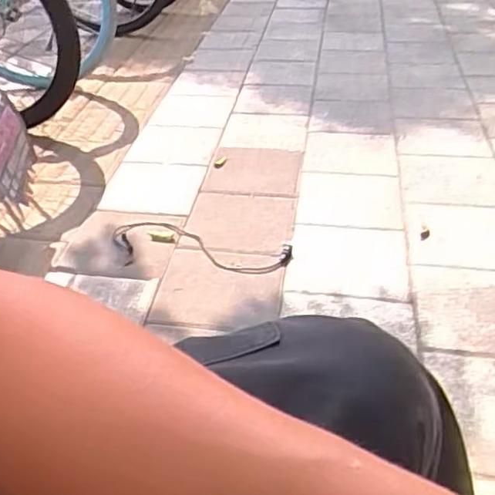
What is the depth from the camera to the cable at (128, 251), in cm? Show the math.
Edge pixels: (112, 240), (293, 253)
True size parallel to the image plane: about 38.9 cm
Size in pixels = sqrt((293 - 112)^2 + (253 - 240)^2) = 181 px
Focal length: about 610 px
Depth = focal length * true size / size in pixels = 610 * 38.9 / 181 = 131.1 cm
